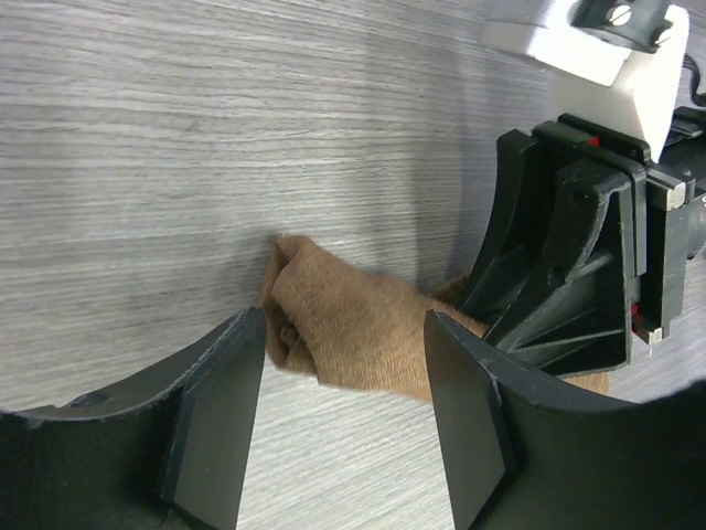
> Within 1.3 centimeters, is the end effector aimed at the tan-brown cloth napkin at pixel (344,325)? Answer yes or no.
no
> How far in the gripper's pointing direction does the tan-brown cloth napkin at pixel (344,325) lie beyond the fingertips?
1.5 centimeters more.
